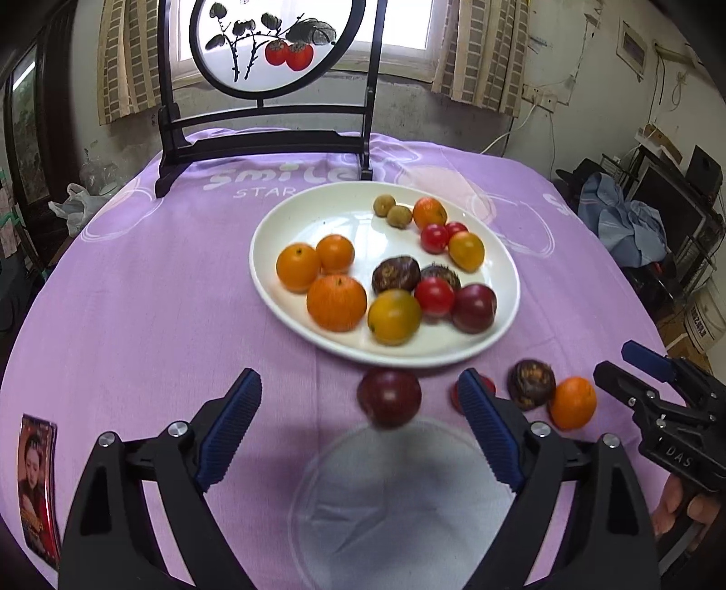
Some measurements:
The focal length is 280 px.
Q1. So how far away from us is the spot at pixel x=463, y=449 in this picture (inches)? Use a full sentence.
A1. In this image, the depth of the spot at pixel x=463, y=449 is roughly 6.5 inches.

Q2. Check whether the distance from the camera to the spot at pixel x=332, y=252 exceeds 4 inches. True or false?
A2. True

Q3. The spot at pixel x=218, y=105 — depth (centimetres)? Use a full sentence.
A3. The spot at pixel x=218, y=105 has a depth from the camera of 77.5 centimetres.

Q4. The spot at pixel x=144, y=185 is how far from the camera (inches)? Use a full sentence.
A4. The spot at pixel x=144, y=185 sits 13.9 inches from the camera.

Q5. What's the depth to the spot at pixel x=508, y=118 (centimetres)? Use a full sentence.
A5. Measured from the camera, the spot at pixel x=508, y=118 is 83.4 centimetres away.

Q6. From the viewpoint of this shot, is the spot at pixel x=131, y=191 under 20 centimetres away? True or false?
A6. False

